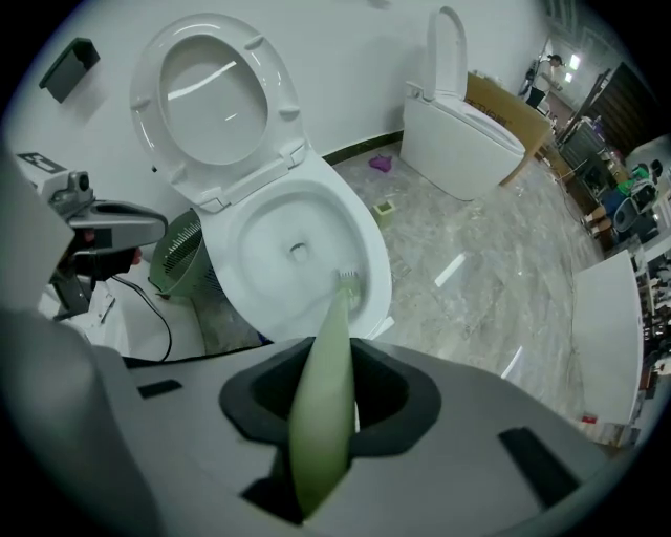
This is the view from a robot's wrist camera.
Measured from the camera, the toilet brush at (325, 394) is 6.5 centimetres away.
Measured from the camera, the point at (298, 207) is 48.5 centimetres away.
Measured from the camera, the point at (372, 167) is 92.2 centimetres away.
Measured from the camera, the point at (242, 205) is 36.1 centimetres away.
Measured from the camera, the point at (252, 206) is 38.0 centimetres away.
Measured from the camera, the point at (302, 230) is 53.6 centimetres away.
